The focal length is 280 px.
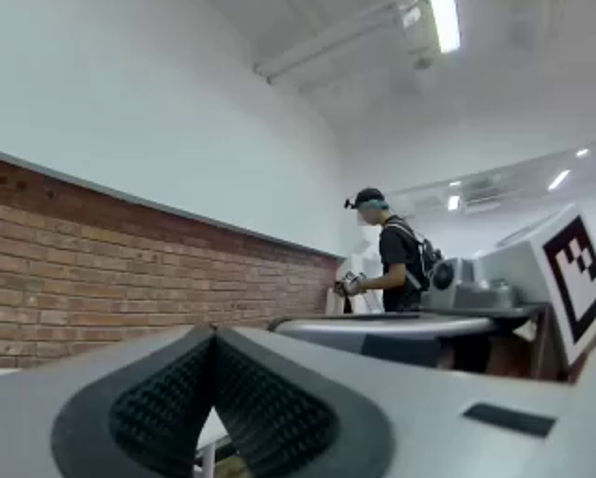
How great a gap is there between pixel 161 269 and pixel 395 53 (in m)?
2.967

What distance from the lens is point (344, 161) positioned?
3757 mm

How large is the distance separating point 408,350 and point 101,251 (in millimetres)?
1218

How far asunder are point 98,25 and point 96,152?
661 mm

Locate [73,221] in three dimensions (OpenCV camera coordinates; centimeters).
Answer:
(-86.7, -4.2, 88.2)

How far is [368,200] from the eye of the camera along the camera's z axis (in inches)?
77.53

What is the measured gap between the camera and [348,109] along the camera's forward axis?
3.570 metres

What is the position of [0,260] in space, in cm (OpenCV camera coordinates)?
(-96.9, 12.3, 62.2)

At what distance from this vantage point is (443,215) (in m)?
4.352

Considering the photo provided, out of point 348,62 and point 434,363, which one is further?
point 348,62

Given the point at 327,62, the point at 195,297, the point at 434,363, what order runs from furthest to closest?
the point at 327,62
the point at 195,297
the point at 434,363

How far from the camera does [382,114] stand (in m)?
3.575

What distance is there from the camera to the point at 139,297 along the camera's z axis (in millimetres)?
1149

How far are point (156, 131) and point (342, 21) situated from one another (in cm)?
164.8

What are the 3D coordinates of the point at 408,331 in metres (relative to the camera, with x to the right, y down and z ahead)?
(0.044, 0.037, 0.116)

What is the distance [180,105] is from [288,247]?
1.530m

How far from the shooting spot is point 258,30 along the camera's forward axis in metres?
2.116

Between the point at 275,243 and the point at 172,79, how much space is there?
1458mm

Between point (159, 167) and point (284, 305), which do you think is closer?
point (159, 167)

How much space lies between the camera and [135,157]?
3.377ft

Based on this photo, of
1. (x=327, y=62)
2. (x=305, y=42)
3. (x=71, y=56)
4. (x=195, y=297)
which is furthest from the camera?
(x=327, y=62)

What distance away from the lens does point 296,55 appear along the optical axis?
202.6 centimetres

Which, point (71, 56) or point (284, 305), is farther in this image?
point (284, 305)
